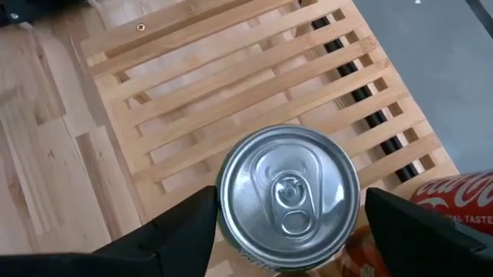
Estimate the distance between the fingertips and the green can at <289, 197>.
5 millimetres
